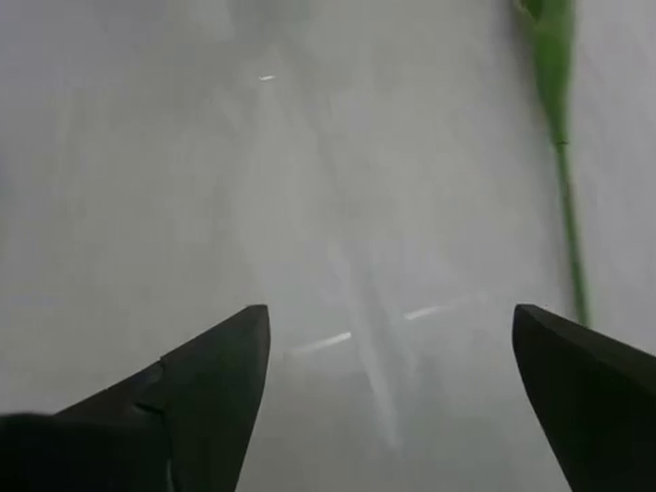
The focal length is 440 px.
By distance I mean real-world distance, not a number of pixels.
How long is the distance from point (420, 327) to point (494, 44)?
13.9cm

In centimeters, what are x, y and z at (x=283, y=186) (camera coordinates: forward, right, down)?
(17.3, -1.7, -2.3)

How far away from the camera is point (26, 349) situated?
0.15 meters

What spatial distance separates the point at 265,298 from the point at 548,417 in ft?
0.32

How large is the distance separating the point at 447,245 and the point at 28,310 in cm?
15.0

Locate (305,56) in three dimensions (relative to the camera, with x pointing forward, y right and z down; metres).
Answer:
(0.196, -0.010, -0.084)

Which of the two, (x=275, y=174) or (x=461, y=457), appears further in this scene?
(x=275, y=174)

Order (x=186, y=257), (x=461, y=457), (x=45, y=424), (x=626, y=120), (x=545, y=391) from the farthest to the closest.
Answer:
1. (x=626, y=120)
2. (x=186, y=257)
3. (x=461, y=457)
4. (x=545, y=391)
5. (x=45, y=424)

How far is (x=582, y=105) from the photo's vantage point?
7.47 inches

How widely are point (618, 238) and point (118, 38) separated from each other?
22.7 cm

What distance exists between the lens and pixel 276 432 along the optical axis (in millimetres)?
142

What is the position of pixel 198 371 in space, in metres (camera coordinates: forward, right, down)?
(0.071, -0.020, 0.020)

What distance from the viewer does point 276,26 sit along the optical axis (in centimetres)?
20.2

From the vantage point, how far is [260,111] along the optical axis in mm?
185

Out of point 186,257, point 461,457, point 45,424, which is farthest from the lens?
point 186,257

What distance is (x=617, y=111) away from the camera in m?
0.19

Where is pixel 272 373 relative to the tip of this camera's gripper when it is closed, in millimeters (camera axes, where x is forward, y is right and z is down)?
(40, -35, 24)

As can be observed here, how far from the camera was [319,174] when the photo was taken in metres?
0.17

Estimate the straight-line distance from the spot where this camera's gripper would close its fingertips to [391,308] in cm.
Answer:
4.9

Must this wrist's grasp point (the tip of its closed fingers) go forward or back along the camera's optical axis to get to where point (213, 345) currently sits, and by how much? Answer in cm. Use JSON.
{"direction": "back", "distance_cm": 2.7}

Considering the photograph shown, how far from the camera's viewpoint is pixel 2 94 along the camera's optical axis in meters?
0.19

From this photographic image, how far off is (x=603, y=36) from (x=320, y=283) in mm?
184

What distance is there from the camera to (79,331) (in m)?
0.15

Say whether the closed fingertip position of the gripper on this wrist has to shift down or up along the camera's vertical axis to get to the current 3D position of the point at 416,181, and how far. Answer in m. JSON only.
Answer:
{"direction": "up", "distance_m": 0.045}

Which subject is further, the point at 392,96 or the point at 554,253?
the point at 392,96

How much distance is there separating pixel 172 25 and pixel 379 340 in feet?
0.54

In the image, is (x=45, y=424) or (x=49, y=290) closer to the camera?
(x=45, y=424)
